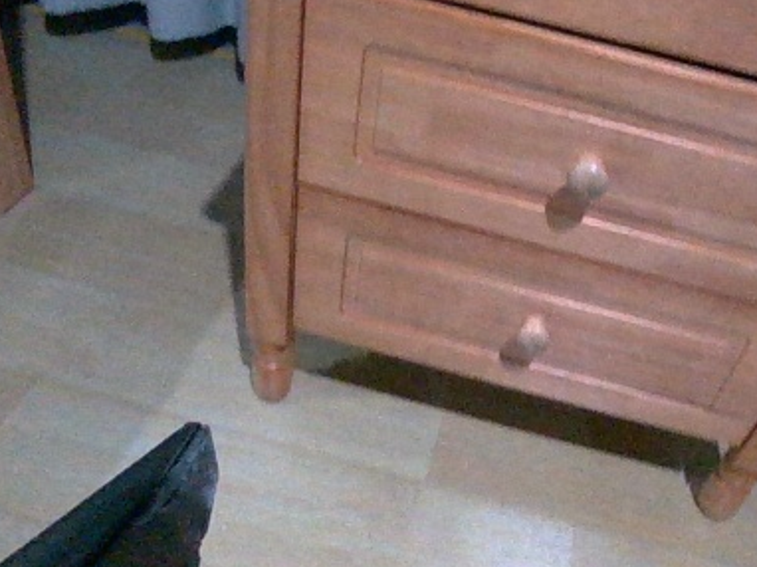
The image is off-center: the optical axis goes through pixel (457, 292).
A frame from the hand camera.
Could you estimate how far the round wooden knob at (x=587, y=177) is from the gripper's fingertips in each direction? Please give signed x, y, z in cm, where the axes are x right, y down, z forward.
(6.8, -8.9, 36.3)
